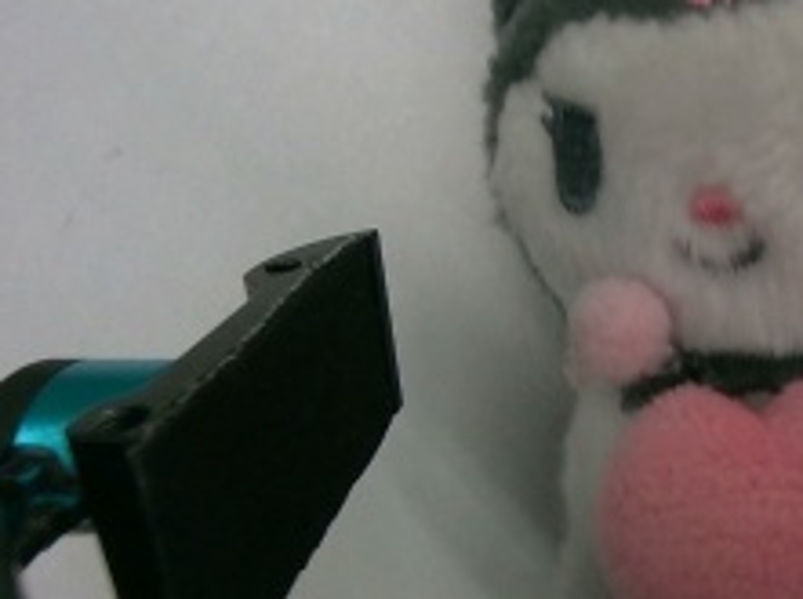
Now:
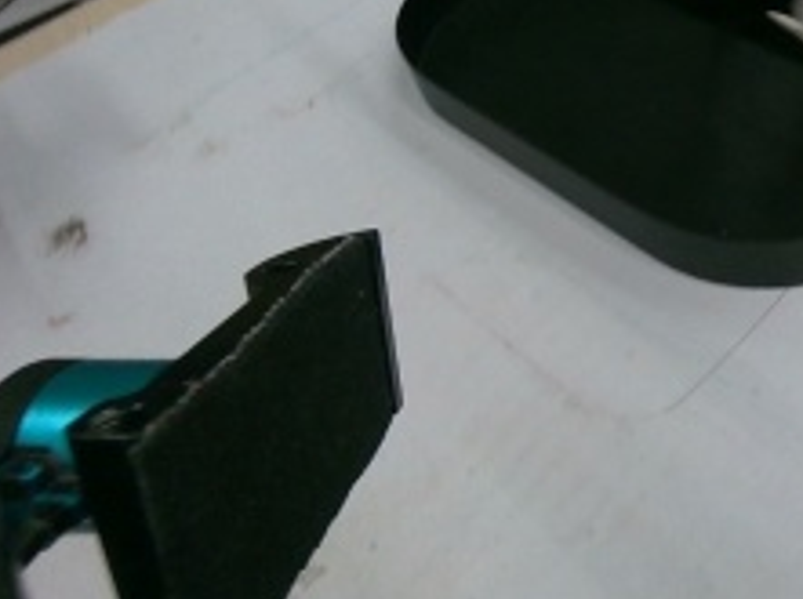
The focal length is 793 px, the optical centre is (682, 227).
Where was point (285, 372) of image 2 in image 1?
on the gripper
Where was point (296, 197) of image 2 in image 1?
out of view
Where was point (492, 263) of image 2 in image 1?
out of view
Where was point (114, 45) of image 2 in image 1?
out of view
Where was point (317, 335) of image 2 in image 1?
on the gripper
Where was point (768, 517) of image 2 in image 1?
out of view
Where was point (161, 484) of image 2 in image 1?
on the gripper
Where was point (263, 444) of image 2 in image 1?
on the gripper
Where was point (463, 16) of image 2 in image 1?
out of view
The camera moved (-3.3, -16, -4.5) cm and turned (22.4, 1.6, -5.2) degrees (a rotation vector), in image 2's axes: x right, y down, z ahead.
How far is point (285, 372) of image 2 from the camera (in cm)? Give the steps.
In image 1: it moves with the camera, so can't triangulate
Depth by eye ≈ 7.1 cm
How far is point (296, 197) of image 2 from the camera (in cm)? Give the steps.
In image 1: out of view, so can't triangulate
Depth by eye ≈ 37.3 cm
